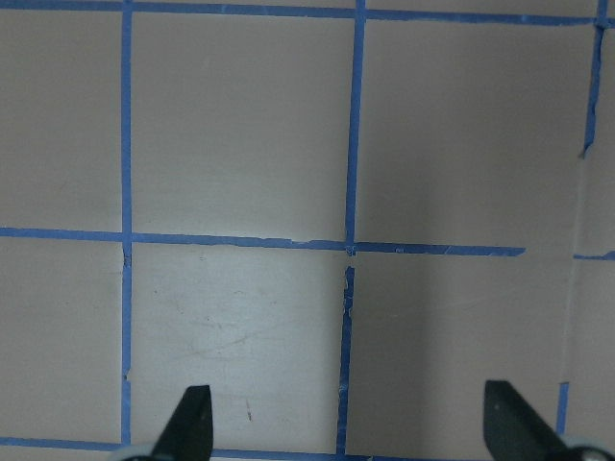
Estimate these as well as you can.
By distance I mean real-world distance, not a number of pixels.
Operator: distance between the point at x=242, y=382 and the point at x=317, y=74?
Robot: About 341 mm.
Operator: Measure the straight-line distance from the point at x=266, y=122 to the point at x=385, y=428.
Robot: Straight line: 359 mm.
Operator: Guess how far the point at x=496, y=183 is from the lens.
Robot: The point at x=496, y=183 sits about 469 mm away.
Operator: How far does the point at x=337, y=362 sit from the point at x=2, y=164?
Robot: About 419 mm.
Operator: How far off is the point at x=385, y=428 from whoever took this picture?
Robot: I'd estimate 494 mm.
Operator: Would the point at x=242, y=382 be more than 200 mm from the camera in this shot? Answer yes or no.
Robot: Yes.
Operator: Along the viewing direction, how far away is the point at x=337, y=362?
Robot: Looks like 488 mm.
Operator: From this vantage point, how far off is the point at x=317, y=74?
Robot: It's about 461 mm away.
